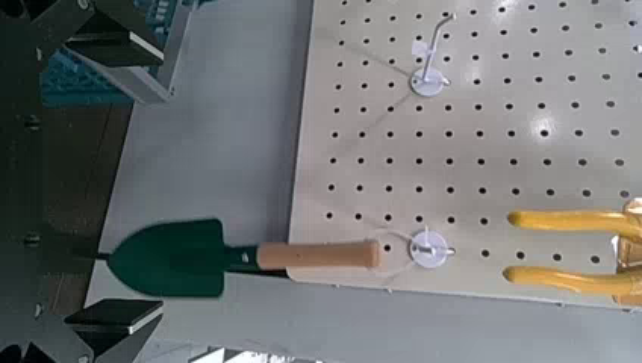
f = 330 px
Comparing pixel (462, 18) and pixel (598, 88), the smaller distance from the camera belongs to pixel (598, 88).
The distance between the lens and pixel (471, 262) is 29.2 cm.
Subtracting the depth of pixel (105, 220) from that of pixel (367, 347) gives -10.0 cm.
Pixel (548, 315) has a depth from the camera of 29.7 cm.
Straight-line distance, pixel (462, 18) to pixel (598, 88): 15.0 cm.
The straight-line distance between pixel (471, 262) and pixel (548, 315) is 8.9 cm.
